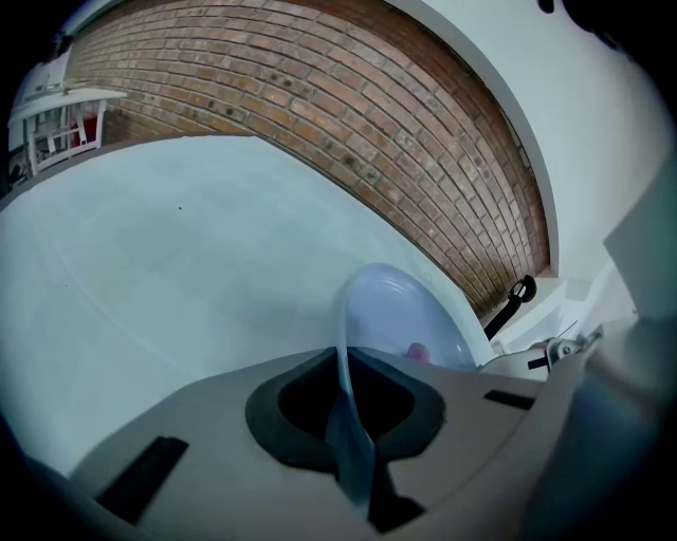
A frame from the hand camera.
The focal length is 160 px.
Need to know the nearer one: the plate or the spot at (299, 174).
The plate.
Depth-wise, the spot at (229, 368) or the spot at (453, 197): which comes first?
The spot at (229, 368) is closer.
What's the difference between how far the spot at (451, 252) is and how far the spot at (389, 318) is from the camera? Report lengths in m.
Just about 0.535 m.
